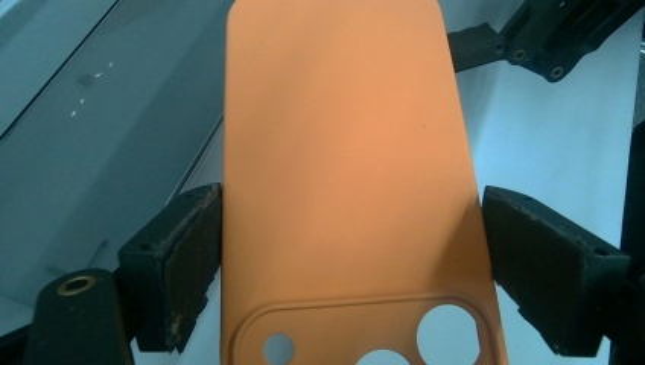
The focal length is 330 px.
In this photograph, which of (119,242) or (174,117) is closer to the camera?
(119,242)

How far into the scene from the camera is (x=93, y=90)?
18.6 cm

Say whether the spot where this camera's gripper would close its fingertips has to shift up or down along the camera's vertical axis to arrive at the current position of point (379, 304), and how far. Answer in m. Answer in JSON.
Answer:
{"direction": "down", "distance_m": 0.021}

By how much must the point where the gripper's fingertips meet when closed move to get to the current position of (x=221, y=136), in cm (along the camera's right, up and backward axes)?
(-6.6, 3.3, -7.0)

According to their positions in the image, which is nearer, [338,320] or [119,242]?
[338,320]

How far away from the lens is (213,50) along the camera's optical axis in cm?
20.0

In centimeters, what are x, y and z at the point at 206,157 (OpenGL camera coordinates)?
(-6.4, 1.4, -18.0)

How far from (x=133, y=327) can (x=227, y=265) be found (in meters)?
0.024

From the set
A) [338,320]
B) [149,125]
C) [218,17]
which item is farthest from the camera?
[218,17]

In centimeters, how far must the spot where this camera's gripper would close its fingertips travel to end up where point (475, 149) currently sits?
11.7

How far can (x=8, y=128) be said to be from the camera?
17.6 centimetres

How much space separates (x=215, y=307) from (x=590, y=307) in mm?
145

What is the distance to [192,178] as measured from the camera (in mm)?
176

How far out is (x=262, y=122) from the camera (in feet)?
0.302

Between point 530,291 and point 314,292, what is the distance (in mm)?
48

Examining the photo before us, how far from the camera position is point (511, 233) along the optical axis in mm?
77

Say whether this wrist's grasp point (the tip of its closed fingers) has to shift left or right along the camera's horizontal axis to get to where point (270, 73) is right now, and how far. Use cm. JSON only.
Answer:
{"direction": "left", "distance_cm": 2.5}

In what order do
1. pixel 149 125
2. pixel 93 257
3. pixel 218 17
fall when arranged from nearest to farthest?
pixel 93 257 → pixel 149 125 → pixel 218 17

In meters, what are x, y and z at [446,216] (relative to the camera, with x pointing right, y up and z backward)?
(0.031, -0.009, -0.084)

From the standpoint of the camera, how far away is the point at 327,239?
0.270 feet

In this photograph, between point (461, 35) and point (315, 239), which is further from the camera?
point (461, 35)

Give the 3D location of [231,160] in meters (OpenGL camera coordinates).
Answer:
(-0.024, 0.006, -0.089)

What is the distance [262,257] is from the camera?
0.081 m

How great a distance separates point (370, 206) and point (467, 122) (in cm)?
14.4

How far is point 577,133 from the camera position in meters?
0.203

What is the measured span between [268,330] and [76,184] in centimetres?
15.1

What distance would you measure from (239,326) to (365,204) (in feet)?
0.139
